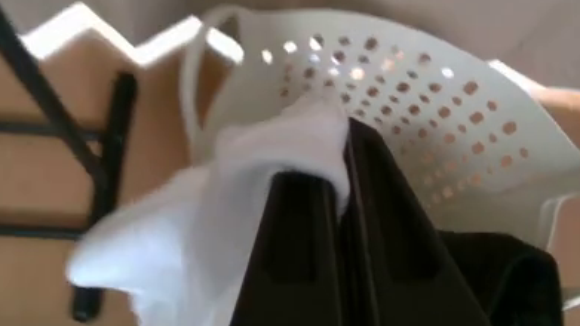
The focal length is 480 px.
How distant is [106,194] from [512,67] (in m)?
0.765

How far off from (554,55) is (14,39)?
85.2 centimetres

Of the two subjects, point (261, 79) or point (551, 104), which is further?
point (551, 104)

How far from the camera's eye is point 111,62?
0.883 meters

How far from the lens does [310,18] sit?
57.9 cm

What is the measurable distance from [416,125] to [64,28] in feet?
2.118

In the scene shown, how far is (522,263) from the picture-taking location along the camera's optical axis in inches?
18.01

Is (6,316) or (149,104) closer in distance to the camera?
(6,316)

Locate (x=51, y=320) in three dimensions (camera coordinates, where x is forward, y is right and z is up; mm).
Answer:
(717, -350, -230)

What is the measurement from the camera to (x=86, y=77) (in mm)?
866

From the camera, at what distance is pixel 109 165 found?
0.780m

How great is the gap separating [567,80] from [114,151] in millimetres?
856

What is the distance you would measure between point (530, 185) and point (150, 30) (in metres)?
0.638

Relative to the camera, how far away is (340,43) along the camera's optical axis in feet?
2.069

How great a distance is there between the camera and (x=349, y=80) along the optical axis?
711 mm

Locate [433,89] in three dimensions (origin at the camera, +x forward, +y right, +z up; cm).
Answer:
(68.0, 20.0, 10.4)

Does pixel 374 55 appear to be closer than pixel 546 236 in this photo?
No

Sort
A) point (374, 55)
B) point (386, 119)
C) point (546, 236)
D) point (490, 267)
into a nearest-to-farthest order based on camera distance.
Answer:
1. point (490, 267)
2. point (546, 236)
3. point (374, 55)
4. point (386, 119)

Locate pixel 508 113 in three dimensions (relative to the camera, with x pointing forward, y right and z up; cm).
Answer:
(61.8, 27.7, 6.4)

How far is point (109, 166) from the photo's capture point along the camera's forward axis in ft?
2.553

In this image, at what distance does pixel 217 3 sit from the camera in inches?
32.02

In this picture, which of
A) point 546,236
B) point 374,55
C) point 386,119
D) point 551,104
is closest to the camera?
point 546,236

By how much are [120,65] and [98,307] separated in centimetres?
42.2
